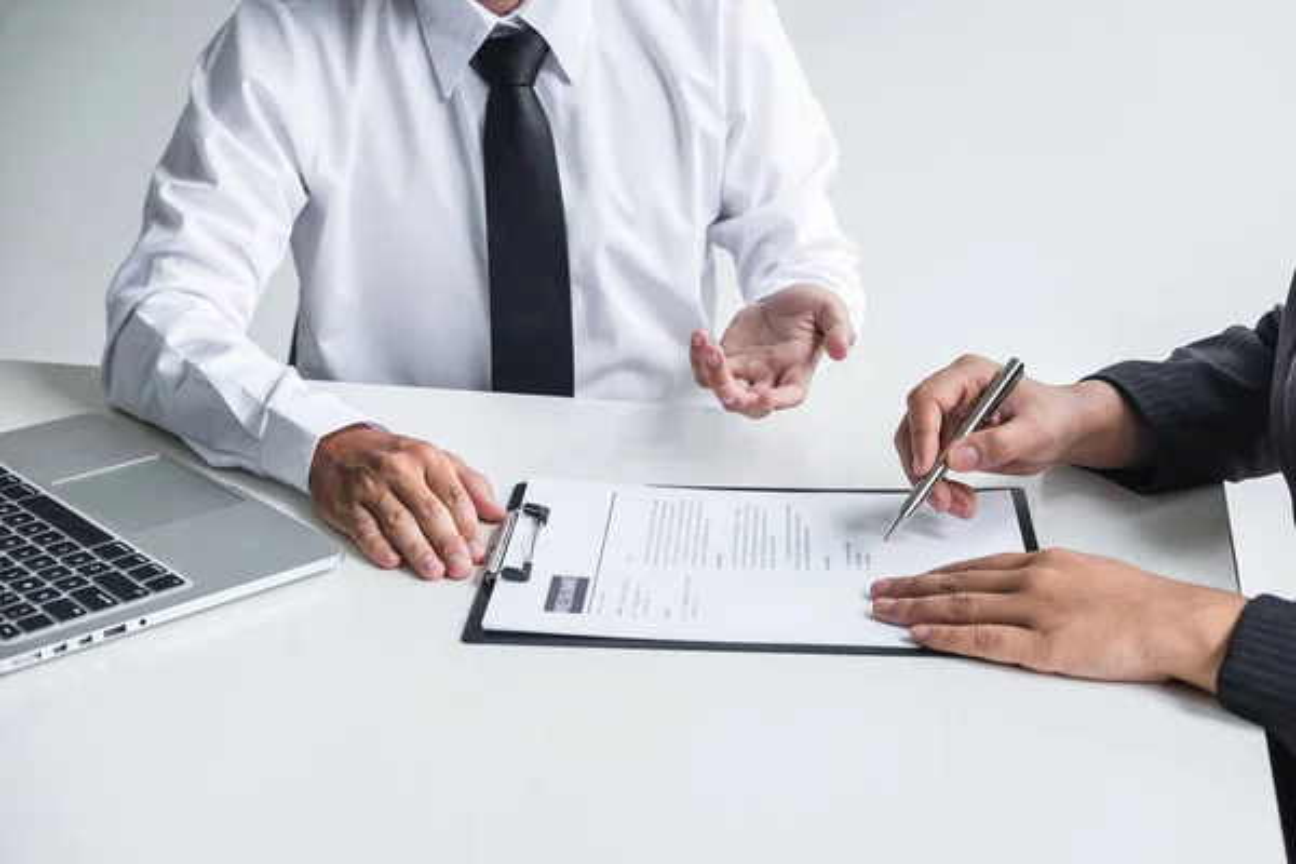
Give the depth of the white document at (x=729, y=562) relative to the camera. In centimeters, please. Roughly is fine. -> 136 centimeters
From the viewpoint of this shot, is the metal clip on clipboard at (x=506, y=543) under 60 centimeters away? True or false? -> false
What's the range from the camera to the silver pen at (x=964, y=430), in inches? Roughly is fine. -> 56 inches
